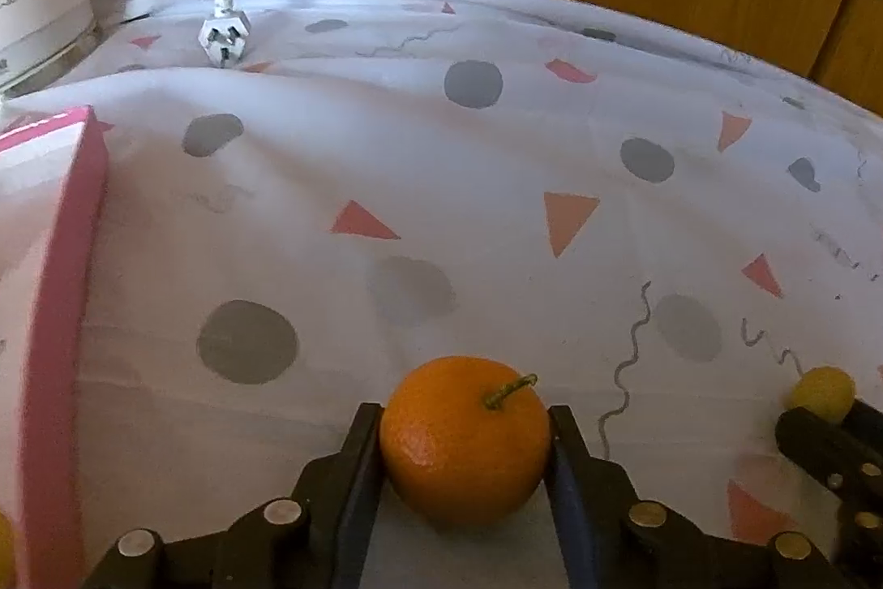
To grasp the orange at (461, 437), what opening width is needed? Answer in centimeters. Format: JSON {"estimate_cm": 3.6}
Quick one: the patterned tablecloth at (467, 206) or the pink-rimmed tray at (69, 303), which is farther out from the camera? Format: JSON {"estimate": "patterned tablecloth"}
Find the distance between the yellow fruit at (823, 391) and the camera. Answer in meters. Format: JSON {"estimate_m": 0.140}
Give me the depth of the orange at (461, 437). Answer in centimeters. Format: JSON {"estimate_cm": 9.4}
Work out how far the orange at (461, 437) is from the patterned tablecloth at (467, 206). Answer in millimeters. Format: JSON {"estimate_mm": 117}
